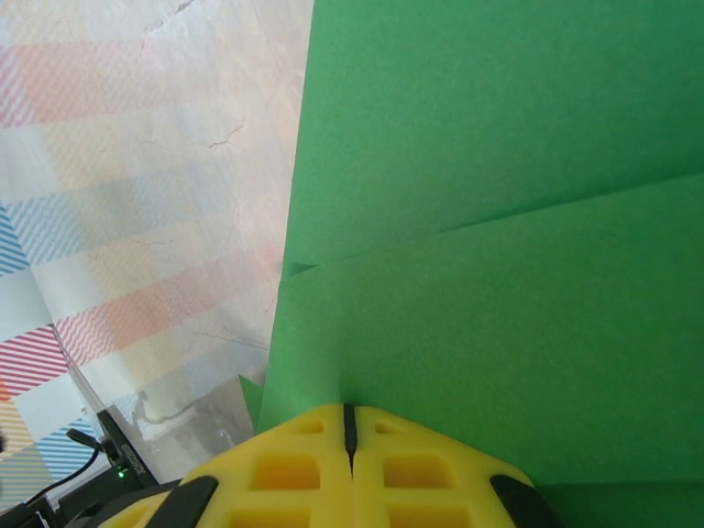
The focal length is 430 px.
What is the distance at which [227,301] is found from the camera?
0.401 ft

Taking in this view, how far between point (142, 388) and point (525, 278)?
0.882 feet

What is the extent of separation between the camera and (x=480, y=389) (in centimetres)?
6.4

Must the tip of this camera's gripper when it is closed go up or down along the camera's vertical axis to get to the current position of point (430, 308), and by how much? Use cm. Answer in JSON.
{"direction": "up", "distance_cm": 2.9}

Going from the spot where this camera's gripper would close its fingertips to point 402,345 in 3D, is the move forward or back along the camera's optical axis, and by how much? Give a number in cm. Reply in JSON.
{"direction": "back", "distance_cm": 2.0}

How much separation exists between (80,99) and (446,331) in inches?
6.15

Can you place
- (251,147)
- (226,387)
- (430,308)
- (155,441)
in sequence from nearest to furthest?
(430,308)
(251,147)
(226,387)
(155,441)

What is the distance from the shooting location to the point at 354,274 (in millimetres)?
75

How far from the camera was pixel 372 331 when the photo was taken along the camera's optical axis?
0.077 m

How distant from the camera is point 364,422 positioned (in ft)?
0.262

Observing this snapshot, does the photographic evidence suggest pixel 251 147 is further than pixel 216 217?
No

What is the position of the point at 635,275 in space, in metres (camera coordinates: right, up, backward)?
(0.029, -0.001, -0.043)

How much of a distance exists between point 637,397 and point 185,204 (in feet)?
0.360

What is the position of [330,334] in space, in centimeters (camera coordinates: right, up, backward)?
(-0.3, -1.4, -8.7)

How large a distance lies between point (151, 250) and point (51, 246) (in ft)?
0.765

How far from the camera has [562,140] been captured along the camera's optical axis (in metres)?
0.044

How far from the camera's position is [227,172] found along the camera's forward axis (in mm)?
97

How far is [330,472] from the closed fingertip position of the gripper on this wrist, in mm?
29

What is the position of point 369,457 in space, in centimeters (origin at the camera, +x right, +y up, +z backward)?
(0.4, -3.0, -6.8)

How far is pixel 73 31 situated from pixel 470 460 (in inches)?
6.37

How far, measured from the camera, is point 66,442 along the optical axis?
662mm

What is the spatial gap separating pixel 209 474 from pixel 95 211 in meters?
0.171

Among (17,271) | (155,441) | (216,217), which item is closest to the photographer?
(216,217)

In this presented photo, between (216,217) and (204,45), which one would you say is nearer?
(204,45)

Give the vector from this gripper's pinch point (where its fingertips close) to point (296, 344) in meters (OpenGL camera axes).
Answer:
(-0.013, 0.017, -0.005)

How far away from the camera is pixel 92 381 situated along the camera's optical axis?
18.15 inches

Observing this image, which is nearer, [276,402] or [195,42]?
[195,42]
